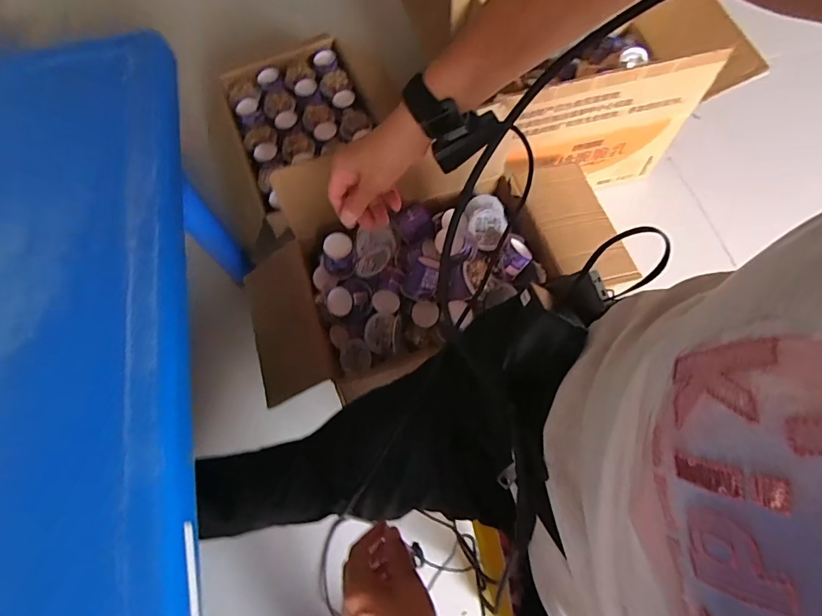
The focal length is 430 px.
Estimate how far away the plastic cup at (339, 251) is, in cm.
74.7
